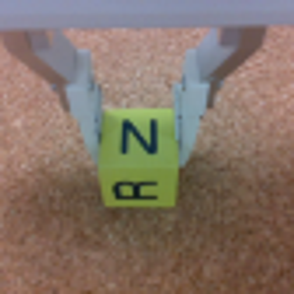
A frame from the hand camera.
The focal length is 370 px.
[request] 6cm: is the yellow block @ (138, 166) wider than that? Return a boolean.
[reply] False
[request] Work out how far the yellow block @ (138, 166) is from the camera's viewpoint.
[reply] Its depth is about 16.3cm.
